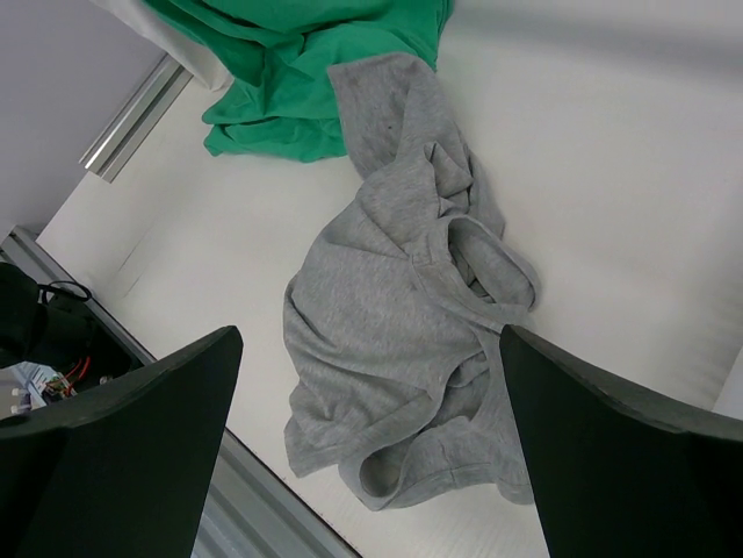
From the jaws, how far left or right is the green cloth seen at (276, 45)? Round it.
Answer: 10 centimetres left
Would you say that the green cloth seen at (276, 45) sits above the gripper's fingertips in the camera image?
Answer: yes
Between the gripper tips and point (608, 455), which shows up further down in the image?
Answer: point (608, 455)
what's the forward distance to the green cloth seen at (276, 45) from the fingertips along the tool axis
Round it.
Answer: 42 centimetres
